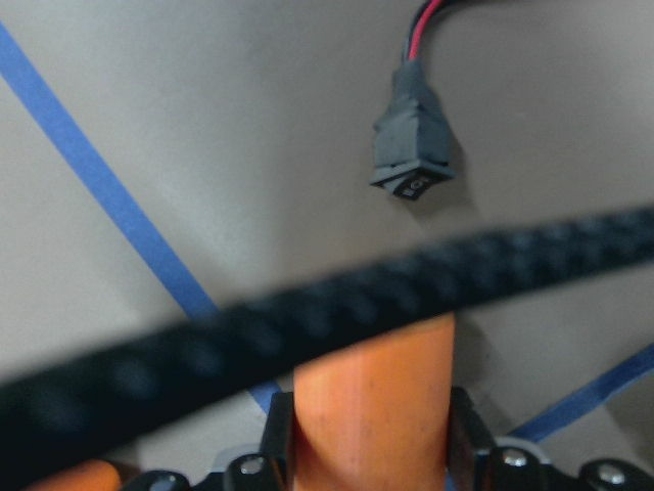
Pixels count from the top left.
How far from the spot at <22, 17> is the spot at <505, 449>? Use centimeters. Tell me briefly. Roughly 18.8 centimeters.
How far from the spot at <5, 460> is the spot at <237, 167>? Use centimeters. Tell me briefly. Roughly 9.9 centimeters.
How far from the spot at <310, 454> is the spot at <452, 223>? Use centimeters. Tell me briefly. Roughly 8.5 centimeters.
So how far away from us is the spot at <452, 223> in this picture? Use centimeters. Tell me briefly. Depth: 16.0 centimeters.
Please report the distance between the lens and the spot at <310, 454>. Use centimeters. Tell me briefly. Roughly 13.1 centimeters.
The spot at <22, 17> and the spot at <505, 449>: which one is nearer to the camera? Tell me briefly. The spot at <505, 449> is in front.
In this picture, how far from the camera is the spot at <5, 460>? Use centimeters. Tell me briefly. Estimated at 10.8 centimeters.
